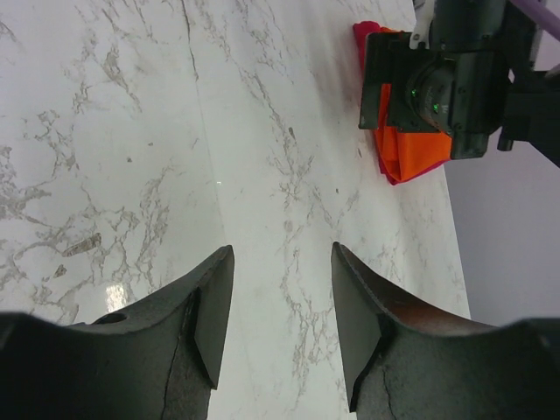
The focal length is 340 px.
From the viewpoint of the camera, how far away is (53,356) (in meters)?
0.04

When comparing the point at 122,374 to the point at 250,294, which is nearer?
the point at 122,374

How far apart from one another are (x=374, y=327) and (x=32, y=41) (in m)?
0.28

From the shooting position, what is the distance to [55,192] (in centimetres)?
22.8

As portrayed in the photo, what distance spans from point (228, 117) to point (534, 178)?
582 millimetres

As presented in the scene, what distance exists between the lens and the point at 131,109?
26.9 centimetres

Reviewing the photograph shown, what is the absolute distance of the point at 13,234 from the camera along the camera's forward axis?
0.688 ft

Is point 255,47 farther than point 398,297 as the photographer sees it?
Yes

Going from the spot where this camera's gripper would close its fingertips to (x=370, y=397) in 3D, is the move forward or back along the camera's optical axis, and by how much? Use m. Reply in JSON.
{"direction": "back", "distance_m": 0.066}

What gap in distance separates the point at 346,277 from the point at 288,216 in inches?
10.06

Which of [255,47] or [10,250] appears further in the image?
[255,47]

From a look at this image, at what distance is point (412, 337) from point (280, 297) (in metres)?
0.30

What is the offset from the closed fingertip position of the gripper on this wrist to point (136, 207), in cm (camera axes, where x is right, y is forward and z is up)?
(-11.2, 11.3, 2.1)

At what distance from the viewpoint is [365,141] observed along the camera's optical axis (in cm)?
48.7

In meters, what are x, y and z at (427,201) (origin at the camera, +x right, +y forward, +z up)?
(0.247, 0.594, 0.017)

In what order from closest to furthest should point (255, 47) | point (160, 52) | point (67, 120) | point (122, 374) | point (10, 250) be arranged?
point (122, 374)
point (10, 250)
point (67, 120)
point (160, 52)
point (255, 47)

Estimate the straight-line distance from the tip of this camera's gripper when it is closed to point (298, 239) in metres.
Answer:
0.23

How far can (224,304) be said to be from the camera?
0.12 m

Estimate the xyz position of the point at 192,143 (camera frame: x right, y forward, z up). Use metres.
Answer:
(-0.081, 0.302, 0.059)

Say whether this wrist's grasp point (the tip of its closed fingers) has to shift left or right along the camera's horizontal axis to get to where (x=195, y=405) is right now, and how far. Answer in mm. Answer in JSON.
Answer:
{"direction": "left", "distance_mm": 21}

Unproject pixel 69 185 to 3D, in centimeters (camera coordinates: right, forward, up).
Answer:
(-14.8, 23.4, 1.8)

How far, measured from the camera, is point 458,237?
71.9cm

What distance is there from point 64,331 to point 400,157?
1.615ft

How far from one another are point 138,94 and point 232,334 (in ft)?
0.71

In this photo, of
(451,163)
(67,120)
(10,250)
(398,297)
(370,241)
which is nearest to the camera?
(398,297)

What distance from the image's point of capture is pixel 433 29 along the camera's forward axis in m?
0.26

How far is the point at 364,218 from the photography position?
462 millimetres
